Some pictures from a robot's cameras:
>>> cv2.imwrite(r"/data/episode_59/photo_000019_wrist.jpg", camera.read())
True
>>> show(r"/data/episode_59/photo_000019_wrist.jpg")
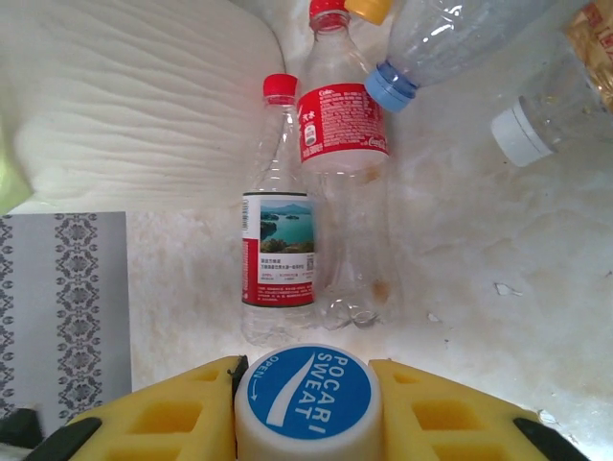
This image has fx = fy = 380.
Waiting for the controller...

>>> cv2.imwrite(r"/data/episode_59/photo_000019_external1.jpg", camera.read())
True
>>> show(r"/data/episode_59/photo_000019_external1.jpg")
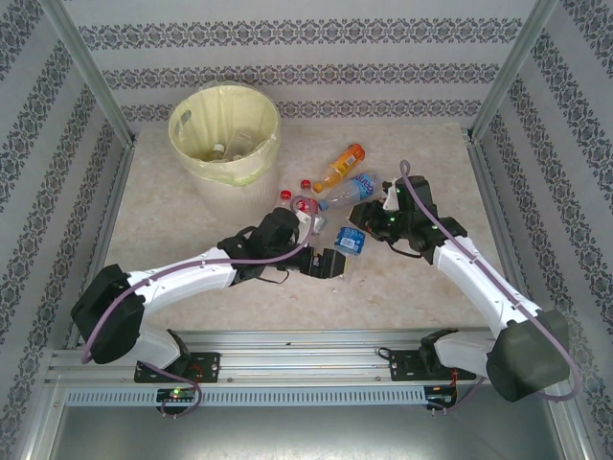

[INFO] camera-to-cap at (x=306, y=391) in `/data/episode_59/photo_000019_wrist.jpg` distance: 7.7 centimeters
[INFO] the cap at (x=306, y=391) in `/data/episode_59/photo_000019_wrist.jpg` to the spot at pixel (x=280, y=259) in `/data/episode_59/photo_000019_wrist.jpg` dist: 22.2 centimeters
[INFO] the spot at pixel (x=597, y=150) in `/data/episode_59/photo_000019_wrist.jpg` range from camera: 19.1 centimeters
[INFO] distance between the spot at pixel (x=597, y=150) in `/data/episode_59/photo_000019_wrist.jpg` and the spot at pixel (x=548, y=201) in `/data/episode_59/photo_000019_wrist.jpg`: 3.3 centimeters
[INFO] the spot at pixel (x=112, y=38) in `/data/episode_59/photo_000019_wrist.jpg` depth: 24.8 centimeters
